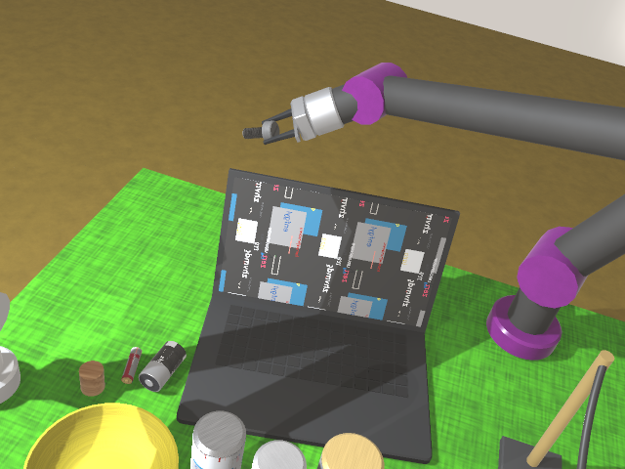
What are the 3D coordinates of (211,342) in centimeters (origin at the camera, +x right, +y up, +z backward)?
(-13.9, -14.9, -88.1)

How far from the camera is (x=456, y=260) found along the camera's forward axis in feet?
8.529

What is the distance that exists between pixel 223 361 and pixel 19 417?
0.252m

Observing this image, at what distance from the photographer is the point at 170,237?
104.8 cm

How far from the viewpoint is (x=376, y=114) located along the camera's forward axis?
1.069m

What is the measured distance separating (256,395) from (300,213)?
0.252m

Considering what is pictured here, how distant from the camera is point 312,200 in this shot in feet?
2.896

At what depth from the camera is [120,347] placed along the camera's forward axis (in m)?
0.866

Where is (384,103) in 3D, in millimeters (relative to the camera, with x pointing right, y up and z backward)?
(119, 217, -1052)

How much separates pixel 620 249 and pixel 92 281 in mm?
737

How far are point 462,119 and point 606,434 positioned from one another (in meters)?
0.492

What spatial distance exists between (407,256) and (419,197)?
6.664 feet

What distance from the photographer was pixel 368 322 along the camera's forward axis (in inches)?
37.68

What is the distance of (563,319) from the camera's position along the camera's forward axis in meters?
1.052

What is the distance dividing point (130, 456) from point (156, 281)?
0.292m

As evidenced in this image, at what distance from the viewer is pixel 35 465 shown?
2.276 feet

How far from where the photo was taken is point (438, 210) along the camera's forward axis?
881mm

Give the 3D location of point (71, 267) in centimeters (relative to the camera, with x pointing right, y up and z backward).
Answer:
(-36.1, -4.9, -96.3)
